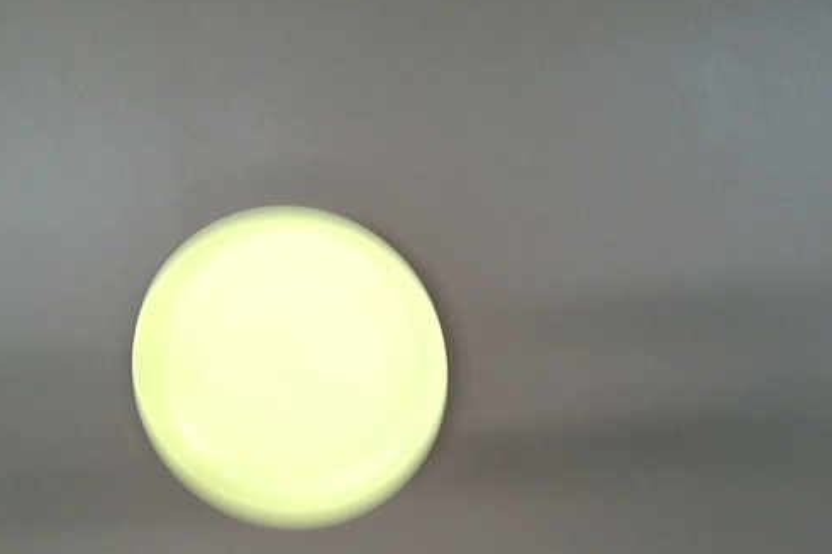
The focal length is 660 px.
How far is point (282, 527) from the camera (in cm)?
42.1
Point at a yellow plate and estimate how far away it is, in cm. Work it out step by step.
Position in the image: (290, 353)
Edge pixels: (289, 207), (289, 526)
Size in pixels = 526 - 207 = 319 px
Physical size ~ 19.6 cm
Depth = focal length * physical size / size in pixels = 660 * 19.6 / 319 = 40.6 cm
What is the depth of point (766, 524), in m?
0.385
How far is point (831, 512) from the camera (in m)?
0.379
